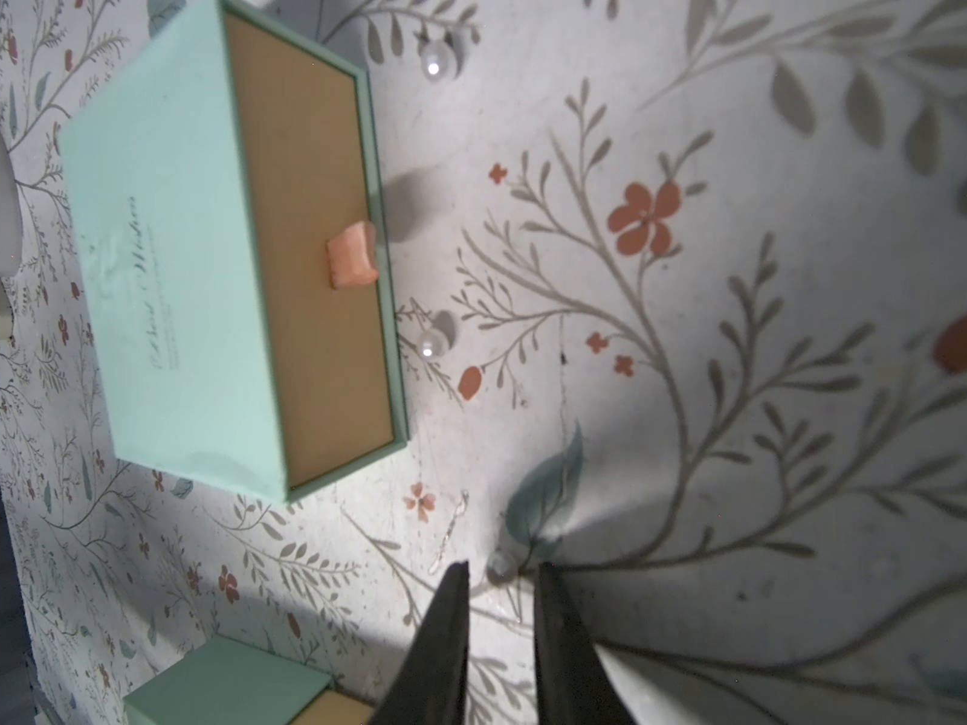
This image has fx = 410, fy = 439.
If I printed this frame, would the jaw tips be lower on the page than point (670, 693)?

No.

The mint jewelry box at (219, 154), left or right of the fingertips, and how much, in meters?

Left 0.055 m.

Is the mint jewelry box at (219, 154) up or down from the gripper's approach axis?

Up.

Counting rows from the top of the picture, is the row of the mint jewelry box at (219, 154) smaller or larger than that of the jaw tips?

Smaller.

